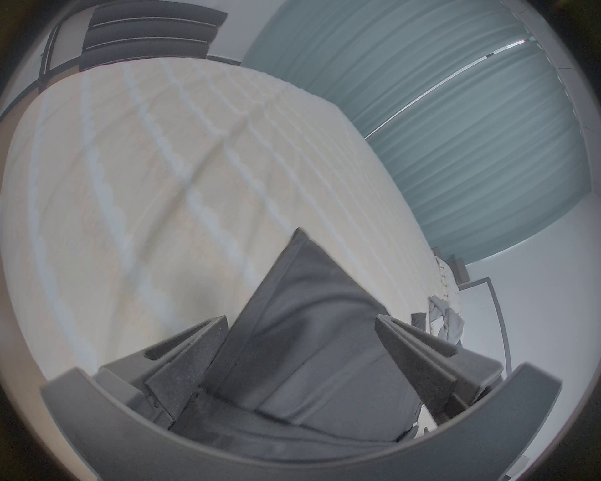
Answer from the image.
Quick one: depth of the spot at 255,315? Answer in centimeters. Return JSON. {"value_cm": 13.2}
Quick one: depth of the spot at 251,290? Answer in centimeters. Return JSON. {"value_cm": 14.3}
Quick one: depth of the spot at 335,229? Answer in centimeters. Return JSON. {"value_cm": 26.9}
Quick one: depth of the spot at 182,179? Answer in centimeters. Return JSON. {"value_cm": 13.1}
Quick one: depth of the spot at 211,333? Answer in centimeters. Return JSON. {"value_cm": 7.3}
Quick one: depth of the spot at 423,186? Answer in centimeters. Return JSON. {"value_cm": 124.3}
